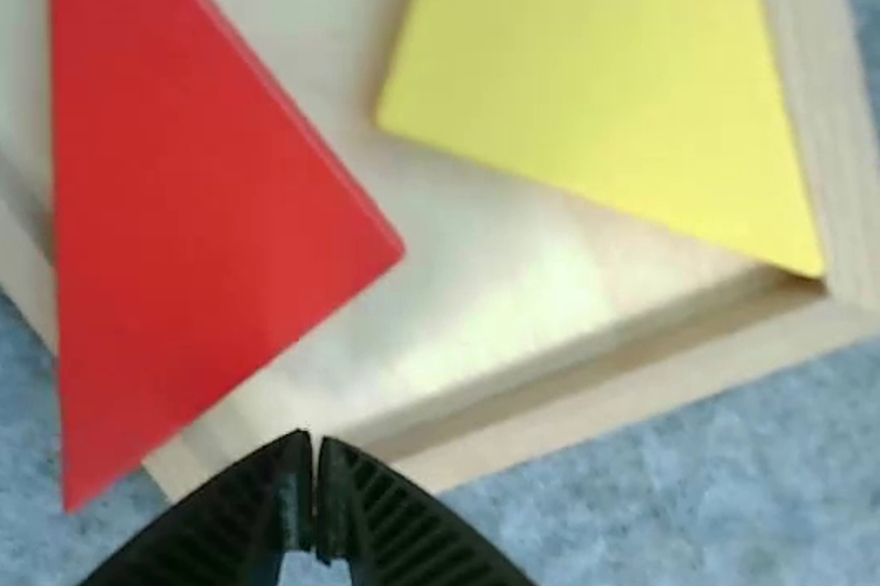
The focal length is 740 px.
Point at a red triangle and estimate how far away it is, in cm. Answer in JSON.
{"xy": [213, 231], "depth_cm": 11.2}
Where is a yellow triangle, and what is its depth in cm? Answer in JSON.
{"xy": [588, 58], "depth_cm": 10.0}
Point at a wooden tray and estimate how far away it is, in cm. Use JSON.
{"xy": [540, 322], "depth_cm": 12.2}
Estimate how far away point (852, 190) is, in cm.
10.8
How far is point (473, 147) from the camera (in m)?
0.106
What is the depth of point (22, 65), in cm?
10.7
